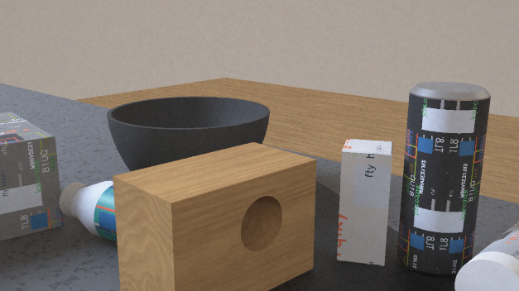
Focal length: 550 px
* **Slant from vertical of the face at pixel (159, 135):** 6 deg
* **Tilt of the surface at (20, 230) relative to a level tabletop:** 90 deg
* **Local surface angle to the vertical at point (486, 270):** 0 deg
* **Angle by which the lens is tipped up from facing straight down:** 75 deg
